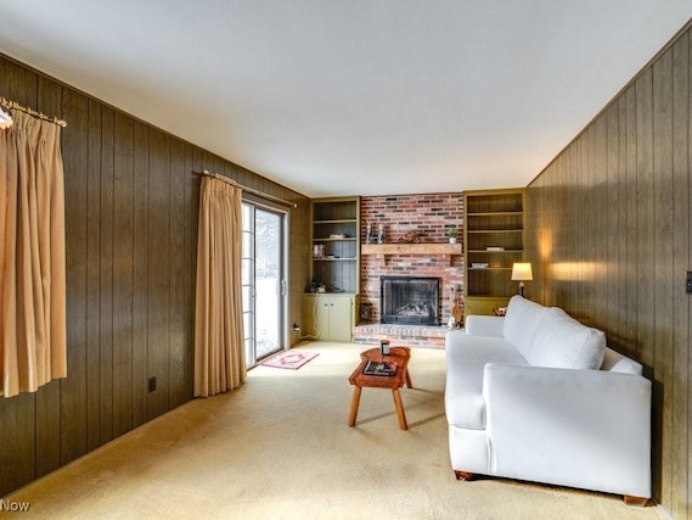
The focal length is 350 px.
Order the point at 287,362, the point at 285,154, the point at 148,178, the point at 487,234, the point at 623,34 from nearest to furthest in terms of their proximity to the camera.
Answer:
the point at 623,34 → the point at 148,178 → the point at 285,154 → the point at 287,362 → the point at 487,234

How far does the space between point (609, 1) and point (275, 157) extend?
2893 millimetres

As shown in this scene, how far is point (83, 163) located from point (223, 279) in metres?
1.54

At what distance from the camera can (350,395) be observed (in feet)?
11.0

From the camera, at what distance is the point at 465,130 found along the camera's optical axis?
290 centimetres

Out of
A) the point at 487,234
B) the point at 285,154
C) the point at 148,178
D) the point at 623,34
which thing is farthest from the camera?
the point at 487,234

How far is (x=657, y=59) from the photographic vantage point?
5.97 ft

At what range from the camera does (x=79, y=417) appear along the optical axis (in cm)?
229

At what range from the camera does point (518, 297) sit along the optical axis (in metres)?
4.05

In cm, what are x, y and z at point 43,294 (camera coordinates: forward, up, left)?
(200, -19, 172)

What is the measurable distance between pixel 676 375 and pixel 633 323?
17.6 inches

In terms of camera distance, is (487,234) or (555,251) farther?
(487,234)

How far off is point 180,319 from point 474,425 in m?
2.57

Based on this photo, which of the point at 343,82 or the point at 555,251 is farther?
the point at 555,251

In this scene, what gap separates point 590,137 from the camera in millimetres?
2721

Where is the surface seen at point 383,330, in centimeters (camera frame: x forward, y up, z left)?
(537, -110, -59)

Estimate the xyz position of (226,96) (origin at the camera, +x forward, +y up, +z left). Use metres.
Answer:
(2.32, 1.09, 0.79)

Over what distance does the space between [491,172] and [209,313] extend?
362 centimetres

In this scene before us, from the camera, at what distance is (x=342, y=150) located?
134 inches

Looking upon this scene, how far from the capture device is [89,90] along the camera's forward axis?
2.28m

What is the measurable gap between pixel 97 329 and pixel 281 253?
2899mm

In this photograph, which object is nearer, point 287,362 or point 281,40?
point 281,40

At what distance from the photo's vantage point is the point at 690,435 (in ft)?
5.15
